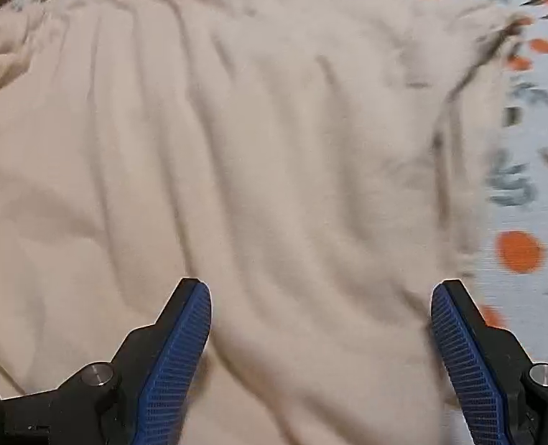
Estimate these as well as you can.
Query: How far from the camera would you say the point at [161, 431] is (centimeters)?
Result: around 8.1 centimeters
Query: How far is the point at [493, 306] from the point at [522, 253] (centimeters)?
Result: around 2.8 centimeters
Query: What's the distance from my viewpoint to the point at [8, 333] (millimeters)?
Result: around 150 millimeters
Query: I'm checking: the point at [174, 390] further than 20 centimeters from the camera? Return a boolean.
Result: false
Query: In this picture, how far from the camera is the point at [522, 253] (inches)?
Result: around 6.2 inches
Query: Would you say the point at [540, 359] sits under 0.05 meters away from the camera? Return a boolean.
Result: false
